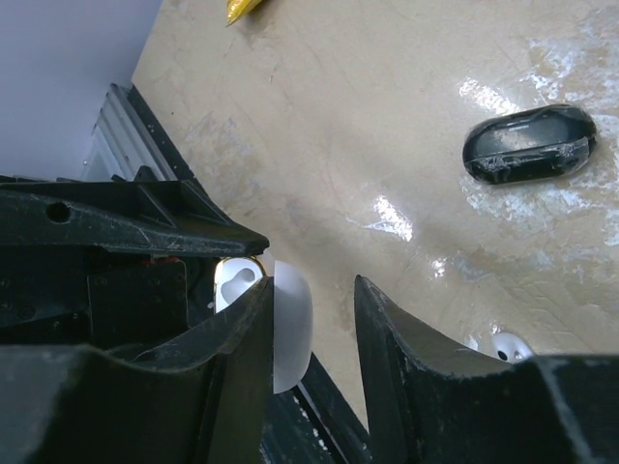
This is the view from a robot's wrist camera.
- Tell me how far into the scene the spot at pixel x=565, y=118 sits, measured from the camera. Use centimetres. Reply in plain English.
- From the lens, the spot at pixel x=565, y=118 is about 19.5cm away.
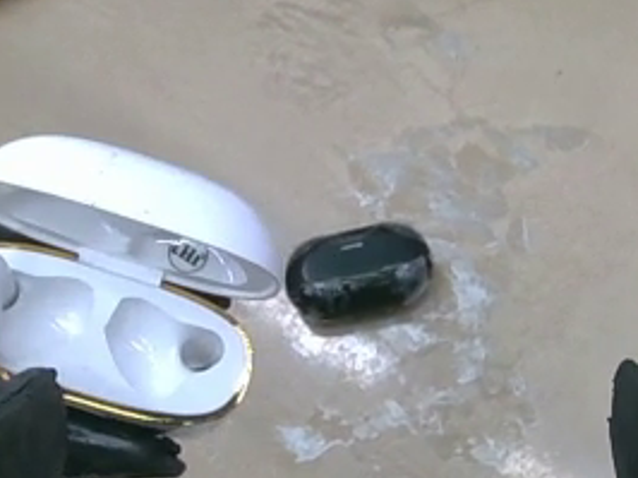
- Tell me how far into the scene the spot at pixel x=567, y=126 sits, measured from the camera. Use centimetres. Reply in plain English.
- From the lens, the spot at pixel x=567, y=126 is about 45.6cm away.
